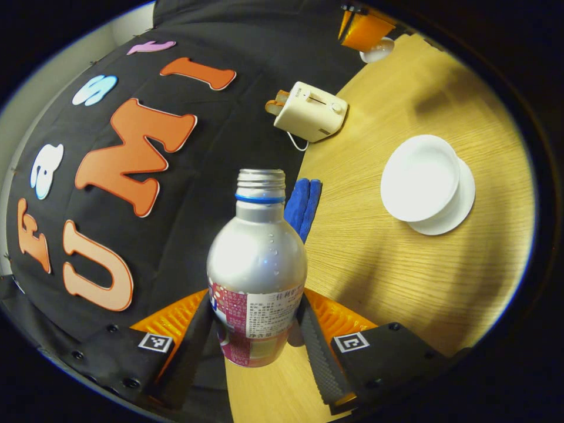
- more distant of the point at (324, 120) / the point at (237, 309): point at (324, 120)
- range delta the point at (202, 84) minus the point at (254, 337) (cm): 32.2
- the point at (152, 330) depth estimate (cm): 6.4
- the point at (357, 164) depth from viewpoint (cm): 29.1
